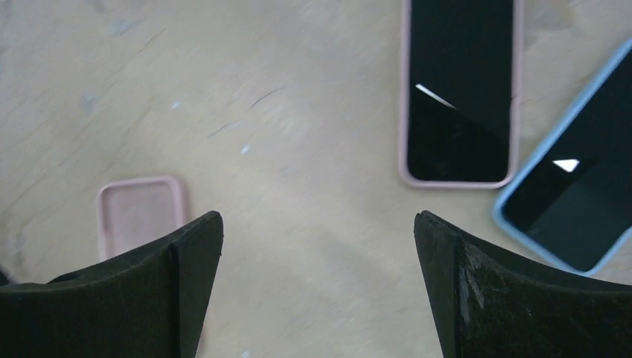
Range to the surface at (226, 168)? about 258 mm
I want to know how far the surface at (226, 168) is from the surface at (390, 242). about 139 mm
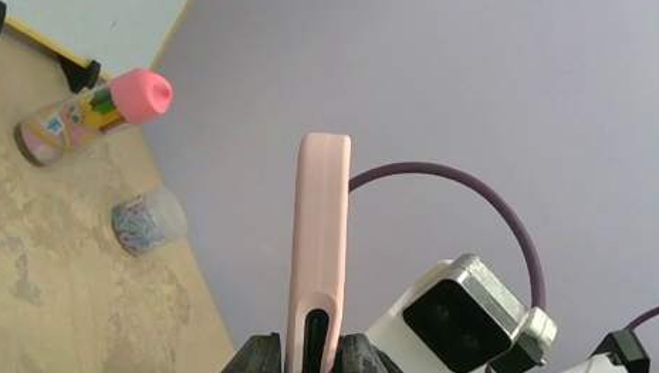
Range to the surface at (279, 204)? about 815 mm
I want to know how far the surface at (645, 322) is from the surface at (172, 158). about 655 mm
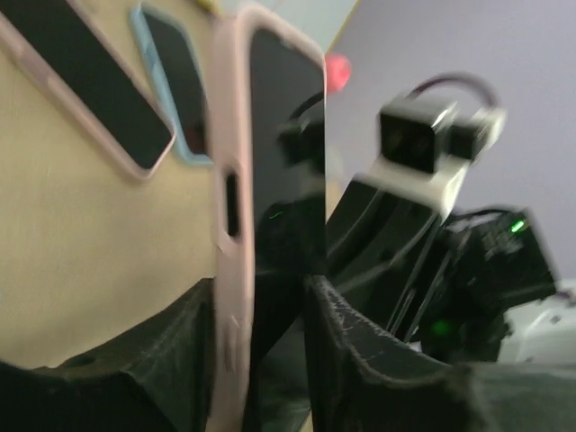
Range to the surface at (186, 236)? about 323 mm
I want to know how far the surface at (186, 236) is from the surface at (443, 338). about 227 mm
